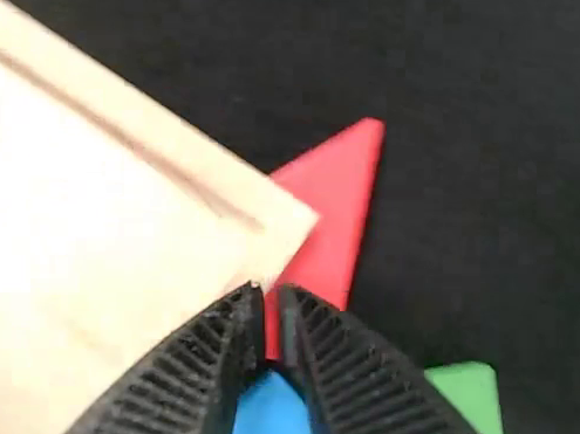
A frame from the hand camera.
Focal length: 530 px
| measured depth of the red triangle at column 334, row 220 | 13.4 cm |
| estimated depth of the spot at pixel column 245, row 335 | 11.5 cm |
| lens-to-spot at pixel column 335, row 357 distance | 10.3 cm |
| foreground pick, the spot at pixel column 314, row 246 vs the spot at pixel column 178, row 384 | the spot at pixel column 178, row 384 |
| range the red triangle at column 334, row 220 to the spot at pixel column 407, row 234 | 2.5 cm |
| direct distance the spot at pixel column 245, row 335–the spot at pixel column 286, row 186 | 4.0 cm |
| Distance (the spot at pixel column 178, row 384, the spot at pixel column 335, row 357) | 3.0 cm |
